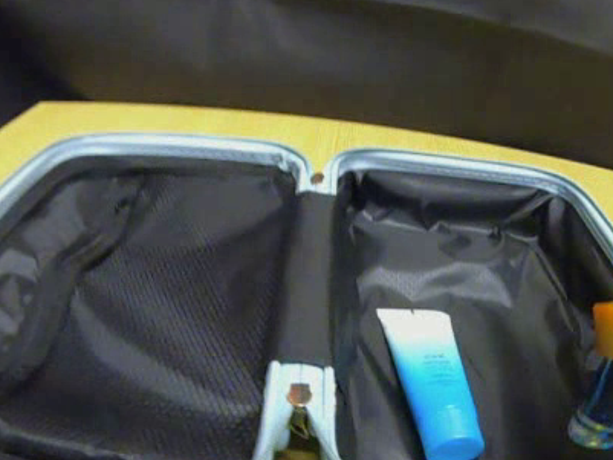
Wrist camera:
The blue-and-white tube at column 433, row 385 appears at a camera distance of 245 millimeters.
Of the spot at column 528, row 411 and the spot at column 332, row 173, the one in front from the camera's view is the spot at column 528, row 411.
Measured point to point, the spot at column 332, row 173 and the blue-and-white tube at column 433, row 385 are 179 millimeters apart.
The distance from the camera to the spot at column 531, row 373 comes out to 271 millimeters.
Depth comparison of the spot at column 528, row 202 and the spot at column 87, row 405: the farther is the spot at column 528, row 202.
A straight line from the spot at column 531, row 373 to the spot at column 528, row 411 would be 34 millimeters long.
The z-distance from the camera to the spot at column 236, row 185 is 358 millimeters.
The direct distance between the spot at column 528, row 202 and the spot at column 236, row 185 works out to 242 millimeters.
